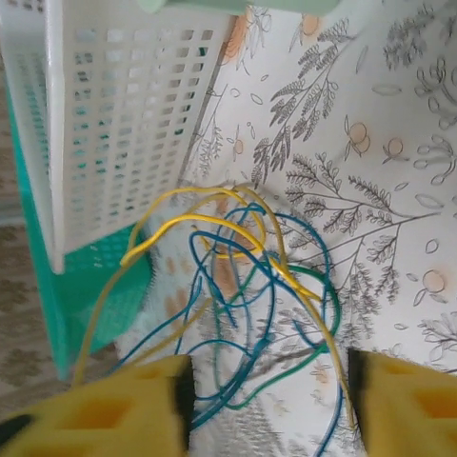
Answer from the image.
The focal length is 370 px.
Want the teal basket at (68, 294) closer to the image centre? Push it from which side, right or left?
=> left
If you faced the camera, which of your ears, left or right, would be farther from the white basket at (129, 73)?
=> left
